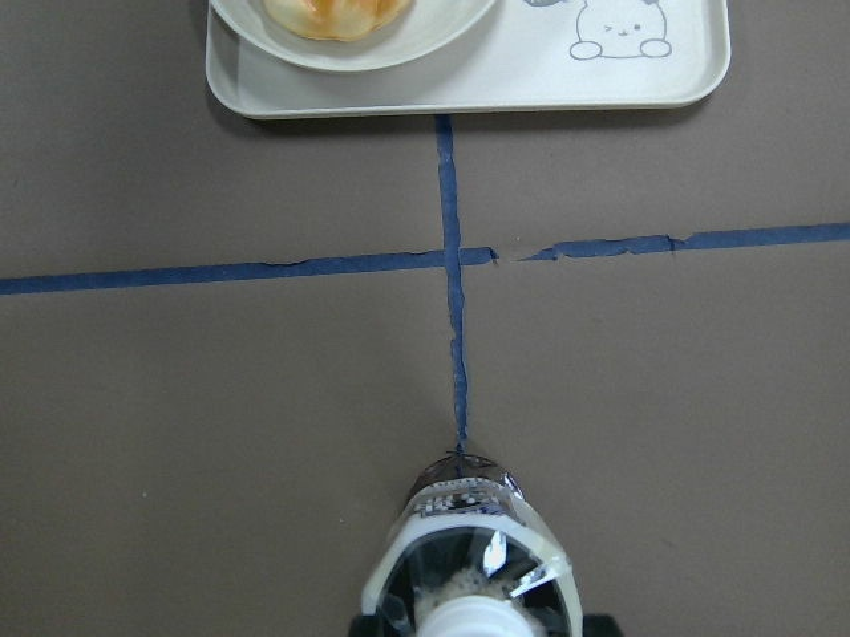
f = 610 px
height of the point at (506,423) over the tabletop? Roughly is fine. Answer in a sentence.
Its height is 0cm.
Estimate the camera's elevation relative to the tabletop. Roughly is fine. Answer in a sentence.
The camera is at 35cm.
